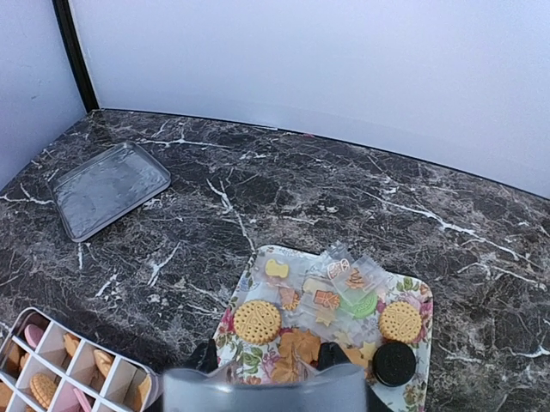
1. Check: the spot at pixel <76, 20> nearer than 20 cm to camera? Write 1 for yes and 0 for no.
0
